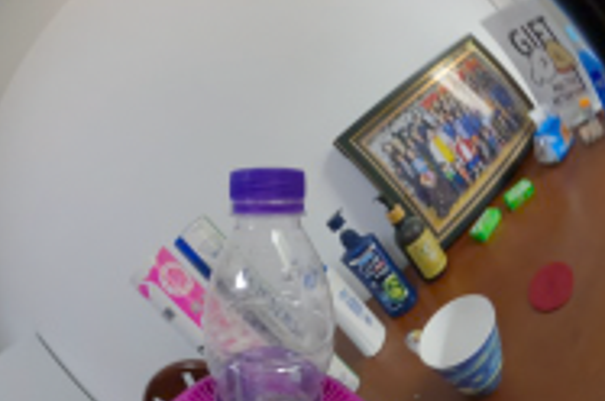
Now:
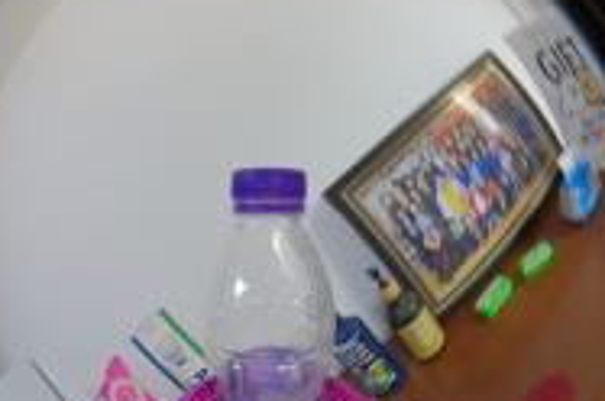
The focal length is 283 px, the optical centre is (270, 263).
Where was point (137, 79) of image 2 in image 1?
[167, 52]
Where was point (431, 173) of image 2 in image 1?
[423, 127]
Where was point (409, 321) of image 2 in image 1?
[415, 238]
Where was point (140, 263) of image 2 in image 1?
[165, 211]
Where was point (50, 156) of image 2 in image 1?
[75, 122]
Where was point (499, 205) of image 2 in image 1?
[483, 154]
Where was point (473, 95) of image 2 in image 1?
[456, 69]
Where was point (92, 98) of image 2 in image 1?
[121, 68]
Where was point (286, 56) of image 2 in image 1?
[299, 36]
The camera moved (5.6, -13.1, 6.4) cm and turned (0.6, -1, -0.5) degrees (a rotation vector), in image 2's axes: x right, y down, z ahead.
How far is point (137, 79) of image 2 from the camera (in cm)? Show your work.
Same point in image 1: (167, 52)
Lens distortion: too large to triangulate
Depth ≈ 52.0 cm
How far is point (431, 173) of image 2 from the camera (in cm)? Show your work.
Same point in image 1: (423, 127)
Lens distortion: too large to triangulate
Depth ≈ 45.2 cm
